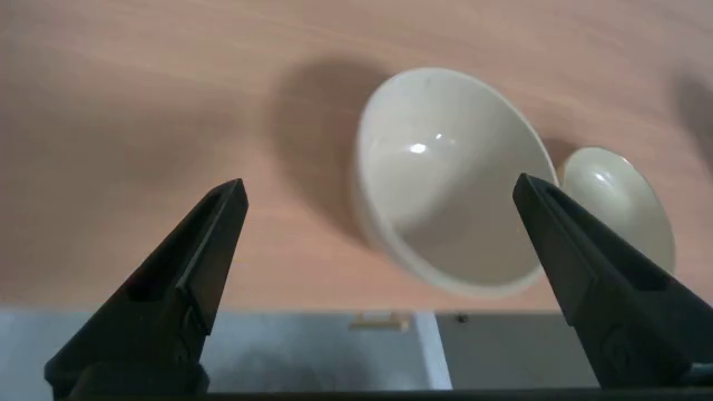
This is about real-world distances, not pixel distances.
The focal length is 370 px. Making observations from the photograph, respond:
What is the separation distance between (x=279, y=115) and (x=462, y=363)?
2.702 ft

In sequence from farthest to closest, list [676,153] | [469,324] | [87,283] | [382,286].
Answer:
[469,324] → [676,153] → [382,286] → [87,283]

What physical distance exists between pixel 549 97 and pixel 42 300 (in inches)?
16.69

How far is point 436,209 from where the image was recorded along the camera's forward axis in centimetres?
25.1

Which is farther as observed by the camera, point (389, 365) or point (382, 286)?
point (389, 365)

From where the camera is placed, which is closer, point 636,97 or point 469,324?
point 636,97

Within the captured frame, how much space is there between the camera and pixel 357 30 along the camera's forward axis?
287mm

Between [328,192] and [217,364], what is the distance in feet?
2.556

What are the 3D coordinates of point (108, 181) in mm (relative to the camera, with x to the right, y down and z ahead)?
(-121, -12, 177)

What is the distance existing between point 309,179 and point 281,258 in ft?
0.171

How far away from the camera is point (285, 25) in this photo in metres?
0.258

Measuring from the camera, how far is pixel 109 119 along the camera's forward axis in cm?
18.6

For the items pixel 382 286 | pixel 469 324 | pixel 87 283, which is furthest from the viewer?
pixel 469 324

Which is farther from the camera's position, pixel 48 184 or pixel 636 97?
pixel 636 97

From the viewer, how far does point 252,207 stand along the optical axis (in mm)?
201

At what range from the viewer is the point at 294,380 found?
891mm

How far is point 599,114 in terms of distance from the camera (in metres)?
0.404

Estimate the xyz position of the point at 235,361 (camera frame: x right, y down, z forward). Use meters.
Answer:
(-0.283, 0.367, 0.851)

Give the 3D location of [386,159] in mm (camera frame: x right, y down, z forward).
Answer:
(20, -30, 242)

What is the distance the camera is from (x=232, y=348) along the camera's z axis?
857 millimetres

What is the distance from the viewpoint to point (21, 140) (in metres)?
0.167

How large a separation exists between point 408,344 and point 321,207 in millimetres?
914

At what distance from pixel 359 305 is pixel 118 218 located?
0.130 meters
